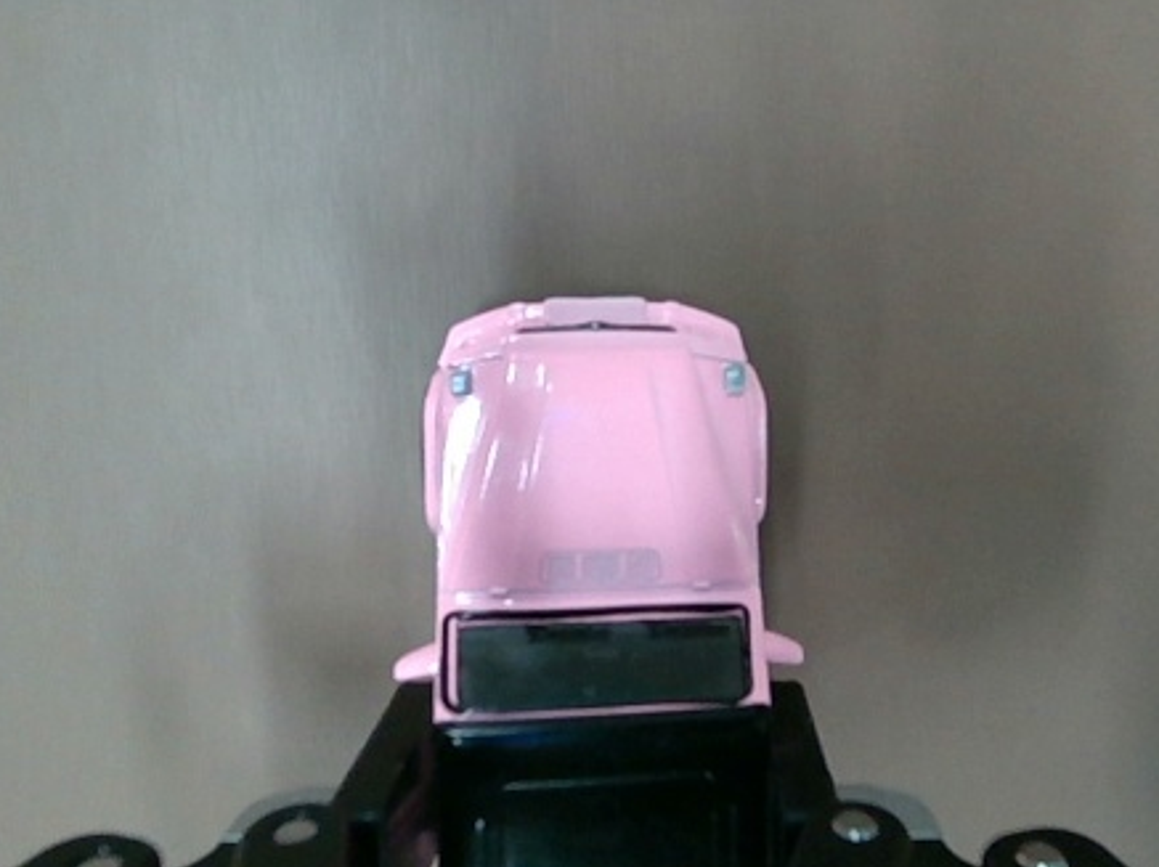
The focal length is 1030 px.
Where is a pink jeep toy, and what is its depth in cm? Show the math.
Location: (592, 425)
Edges: (576, 301), (600, 712)
Span in the image = √((600 − 576)² + (712 − 301)²) = 412 px
True span ≈ 5.8 cm
Distance from the camera = focal length × true span ÷ span in the image = 1030 × 5.8 ÷ 412 = 14.5 cm
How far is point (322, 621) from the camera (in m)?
0.173
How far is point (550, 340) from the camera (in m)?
0.147
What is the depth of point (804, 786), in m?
0.127
